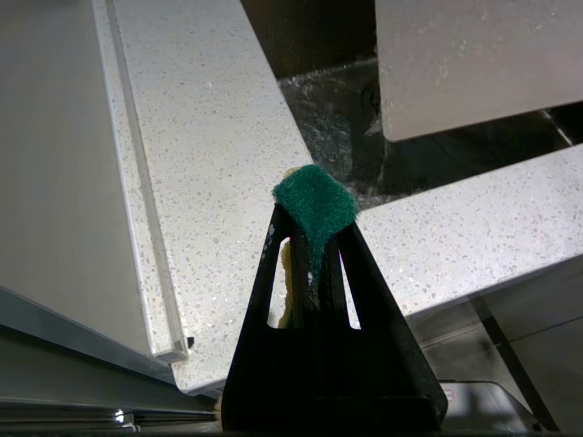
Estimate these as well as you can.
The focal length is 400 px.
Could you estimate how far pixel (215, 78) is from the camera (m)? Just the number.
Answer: 0.441
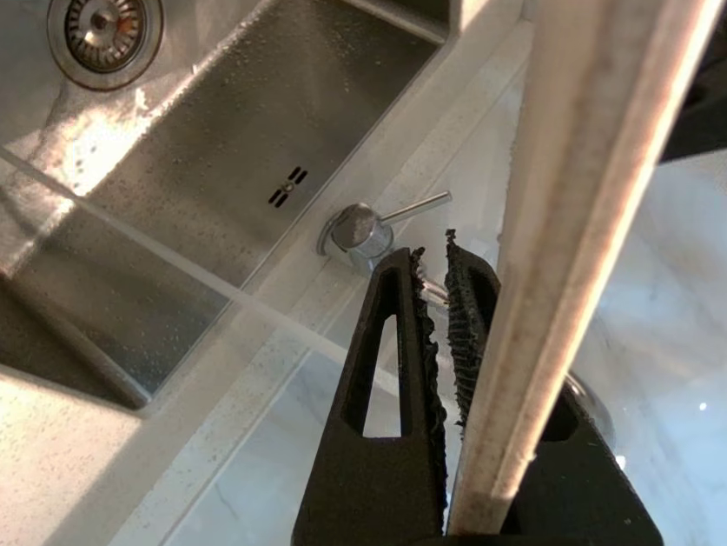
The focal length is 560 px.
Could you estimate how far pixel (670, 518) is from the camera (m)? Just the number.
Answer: 0.504
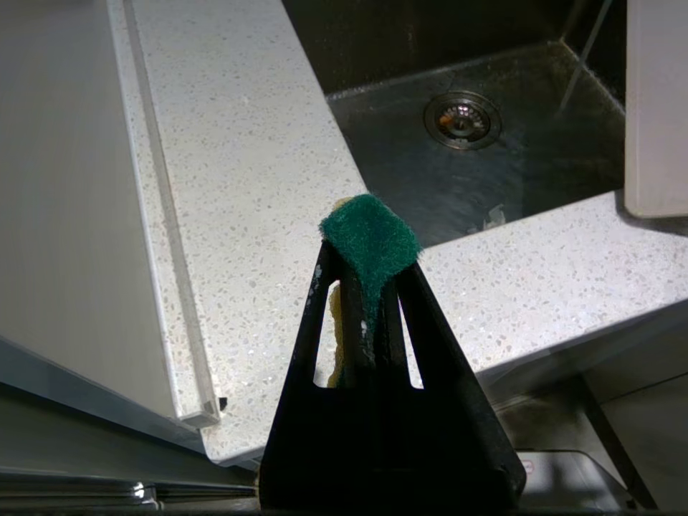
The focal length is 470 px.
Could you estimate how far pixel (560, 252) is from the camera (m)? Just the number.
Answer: 0.354
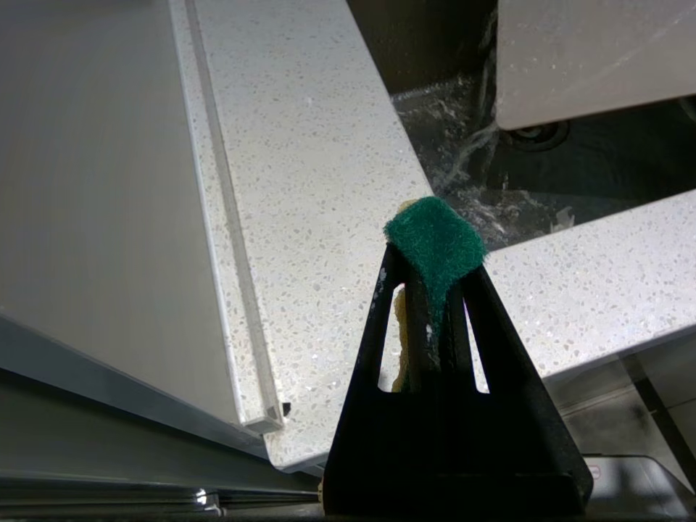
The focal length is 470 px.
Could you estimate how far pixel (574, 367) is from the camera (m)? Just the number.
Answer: 0.294
